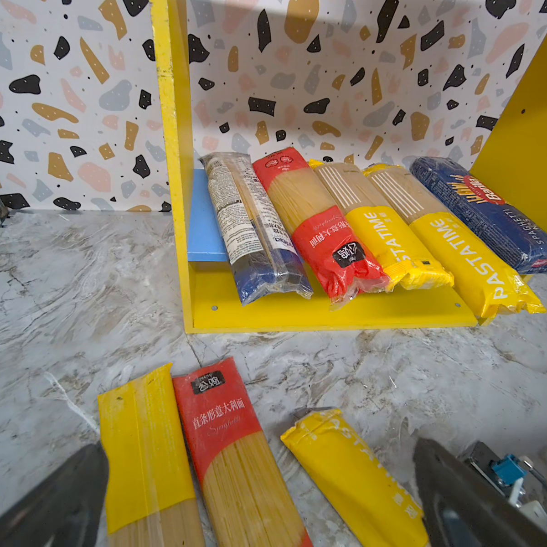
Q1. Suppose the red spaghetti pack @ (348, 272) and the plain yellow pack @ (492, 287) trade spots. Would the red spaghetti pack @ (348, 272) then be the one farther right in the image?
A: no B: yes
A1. B

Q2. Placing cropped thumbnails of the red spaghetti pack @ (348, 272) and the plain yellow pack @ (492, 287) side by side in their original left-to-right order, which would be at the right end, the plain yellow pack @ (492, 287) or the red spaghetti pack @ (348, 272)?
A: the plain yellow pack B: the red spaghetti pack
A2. A

